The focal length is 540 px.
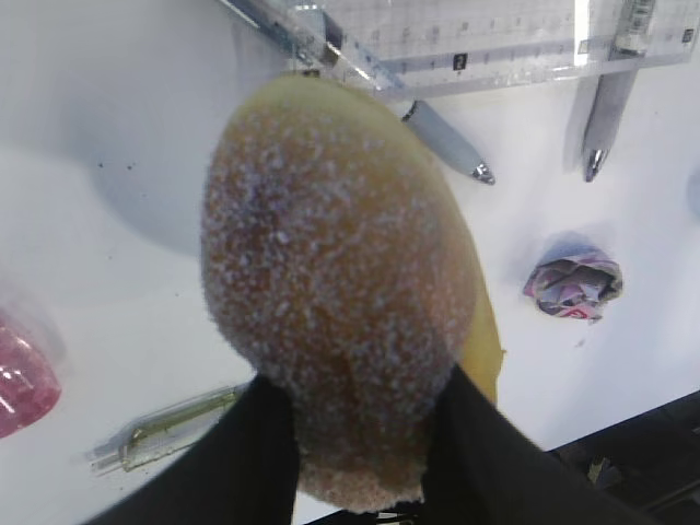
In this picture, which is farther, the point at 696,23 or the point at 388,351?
the point at 696,23

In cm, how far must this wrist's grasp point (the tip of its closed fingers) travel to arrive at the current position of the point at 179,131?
9.2

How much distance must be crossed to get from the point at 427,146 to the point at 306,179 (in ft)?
0.383

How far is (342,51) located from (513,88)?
74 millimetres

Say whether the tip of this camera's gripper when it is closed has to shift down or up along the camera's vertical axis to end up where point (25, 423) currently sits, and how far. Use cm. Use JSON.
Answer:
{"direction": "down", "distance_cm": 2.5}

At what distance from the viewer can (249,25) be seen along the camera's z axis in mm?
150

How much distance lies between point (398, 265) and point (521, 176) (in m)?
0.157

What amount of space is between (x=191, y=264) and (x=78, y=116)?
2.32 inches

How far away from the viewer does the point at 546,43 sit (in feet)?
0.619

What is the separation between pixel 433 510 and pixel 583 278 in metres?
0.175

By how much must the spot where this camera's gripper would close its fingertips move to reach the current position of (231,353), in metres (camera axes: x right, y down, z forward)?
(-0.049, 0.011, 0.092)

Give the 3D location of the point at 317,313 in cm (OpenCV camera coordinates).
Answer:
(-0.5, 1.0, 8.1)

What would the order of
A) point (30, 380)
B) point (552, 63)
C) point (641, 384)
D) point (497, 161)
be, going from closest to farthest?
point (30, 380), point (552, 63), point (497, 161), point (641, 384)

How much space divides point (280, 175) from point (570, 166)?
0.183 metres

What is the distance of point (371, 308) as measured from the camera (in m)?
0.082

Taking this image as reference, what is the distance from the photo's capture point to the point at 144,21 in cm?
14.1

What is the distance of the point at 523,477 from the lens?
0.072 m

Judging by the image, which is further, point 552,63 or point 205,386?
point 205,386

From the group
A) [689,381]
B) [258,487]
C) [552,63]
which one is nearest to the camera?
[258,487]

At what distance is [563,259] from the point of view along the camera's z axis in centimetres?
25.1

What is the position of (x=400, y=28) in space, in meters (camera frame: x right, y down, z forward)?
(0.015, -0.066, 0.166)

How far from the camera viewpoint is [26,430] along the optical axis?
193mm

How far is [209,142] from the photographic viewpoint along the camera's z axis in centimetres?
16.4

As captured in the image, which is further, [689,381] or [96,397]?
[689,381]

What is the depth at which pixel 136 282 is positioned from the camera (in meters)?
0.180

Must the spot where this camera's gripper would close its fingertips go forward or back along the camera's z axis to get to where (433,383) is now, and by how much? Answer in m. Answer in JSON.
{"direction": "back", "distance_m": 0.030}

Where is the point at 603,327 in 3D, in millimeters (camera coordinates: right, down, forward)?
(145, 47, 311)
